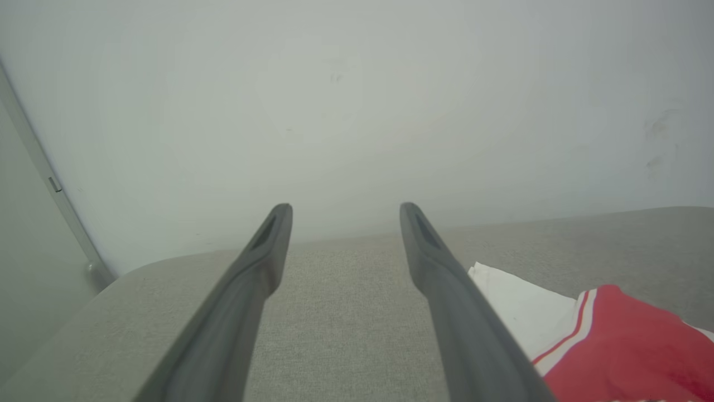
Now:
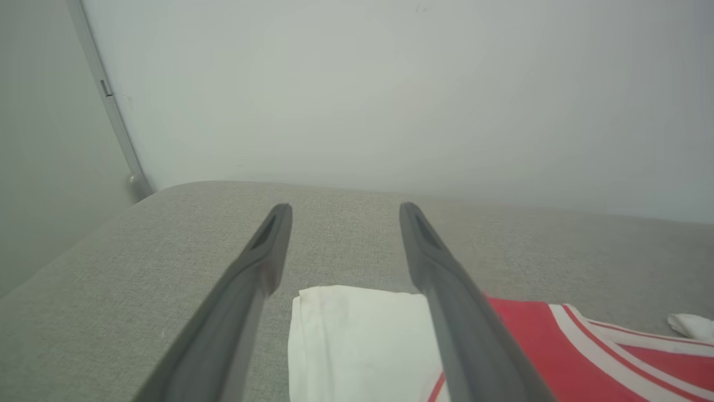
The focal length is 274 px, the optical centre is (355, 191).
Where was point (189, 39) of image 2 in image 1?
[132, 129]
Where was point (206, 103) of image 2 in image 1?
[156, 183]
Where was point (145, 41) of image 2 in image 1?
[90, 136]
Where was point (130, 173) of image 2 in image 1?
[88, 261]
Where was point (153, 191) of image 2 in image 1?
[114, 277]
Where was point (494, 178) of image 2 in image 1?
[431, 204]
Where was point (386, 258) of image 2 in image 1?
[326, 305]
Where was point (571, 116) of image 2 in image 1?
[480, 142]
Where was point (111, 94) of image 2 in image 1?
[61, 188]
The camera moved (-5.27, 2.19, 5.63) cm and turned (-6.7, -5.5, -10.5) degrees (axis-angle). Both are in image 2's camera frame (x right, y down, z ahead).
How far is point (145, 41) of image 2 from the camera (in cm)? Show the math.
In image 1: (90, 136)
Lens distortion: too large to triangulate
Depth by eye ≈ 52.6 cm
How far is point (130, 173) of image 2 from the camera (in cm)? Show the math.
In image 1: (88, 261)
Lens distortion: too large to triangulate
Depth by eye ≈ 65.5 cm
